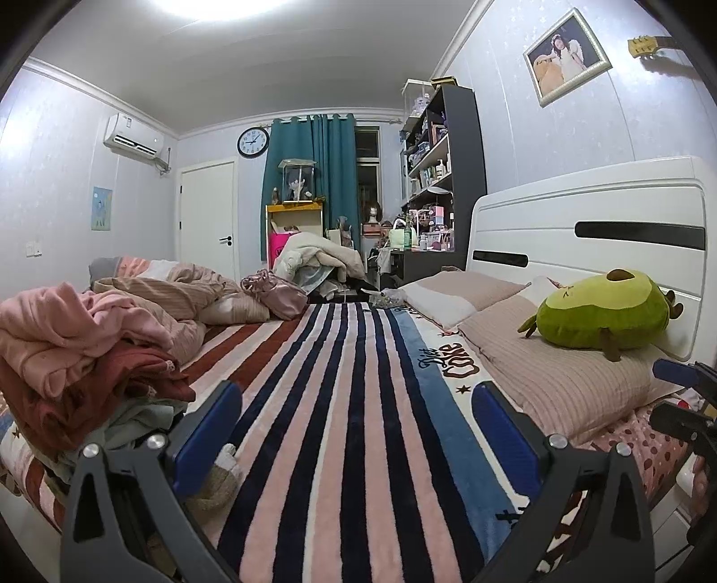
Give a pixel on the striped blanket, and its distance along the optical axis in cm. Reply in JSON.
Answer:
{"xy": [350, 404], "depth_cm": 54.0}

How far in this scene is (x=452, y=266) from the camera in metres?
1.630

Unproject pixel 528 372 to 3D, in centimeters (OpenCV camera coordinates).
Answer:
(35.8, 14.5, 48.5)

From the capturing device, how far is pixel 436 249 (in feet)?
5.920

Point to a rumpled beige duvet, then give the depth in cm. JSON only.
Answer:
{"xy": [179, 292], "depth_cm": 76.0}

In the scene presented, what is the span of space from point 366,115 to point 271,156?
1266mm

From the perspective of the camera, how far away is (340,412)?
1.674 feet

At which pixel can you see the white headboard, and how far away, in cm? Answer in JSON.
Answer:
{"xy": [583, 233], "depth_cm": 66.9}

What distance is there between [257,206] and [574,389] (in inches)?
130.60

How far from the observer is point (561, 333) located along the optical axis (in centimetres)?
49.6

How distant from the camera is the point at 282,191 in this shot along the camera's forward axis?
2.821 metres

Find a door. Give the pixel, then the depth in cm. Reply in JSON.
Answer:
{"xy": [209, 224], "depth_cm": 296.7}

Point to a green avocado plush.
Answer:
(601, 310)

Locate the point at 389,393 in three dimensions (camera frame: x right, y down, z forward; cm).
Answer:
(7.1, 19.8, 58.4)

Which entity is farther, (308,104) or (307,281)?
(308,104)

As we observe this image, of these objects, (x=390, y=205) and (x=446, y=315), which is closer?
(x=446, y=315)

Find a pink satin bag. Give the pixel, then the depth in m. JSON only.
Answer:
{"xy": [276, 294], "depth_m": 1.125}

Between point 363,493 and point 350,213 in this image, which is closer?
point 363,493

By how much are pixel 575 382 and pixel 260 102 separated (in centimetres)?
352.1

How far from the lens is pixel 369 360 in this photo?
767 millimetres

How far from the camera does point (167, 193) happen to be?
268.9cm

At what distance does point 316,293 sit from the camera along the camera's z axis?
2.016 m

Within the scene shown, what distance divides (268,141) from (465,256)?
8.874 feet
